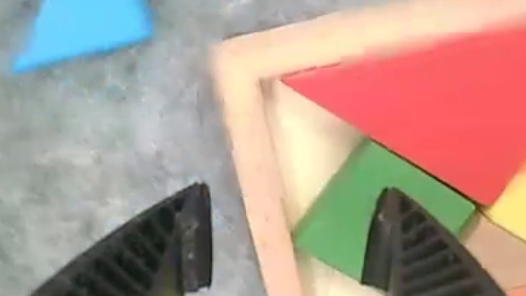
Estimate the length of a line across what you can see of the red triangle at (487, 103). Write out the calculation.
Real size ≈ 4.2 cm
Opposite edges: (471, 33), (506, 184)
Size in the image = √((506 − 471)² + (184 − 33)²) = 155 px
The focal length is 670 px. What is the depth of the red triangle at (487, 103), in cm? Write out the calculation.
Depth = focal length × real size ÷ size in the image = 670 × 4.2 ÷ 155 = 18.2 cm
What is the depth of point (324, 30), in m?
0.17
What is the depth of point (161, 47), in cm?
17.5
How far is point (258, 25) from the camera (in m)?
0.17
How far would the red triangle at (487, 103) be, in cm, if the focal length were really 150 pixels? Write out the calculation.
Depth = focal length × real size ÷ size in the image = 150 × 4.2 ÷ 155 = 4.1 cm
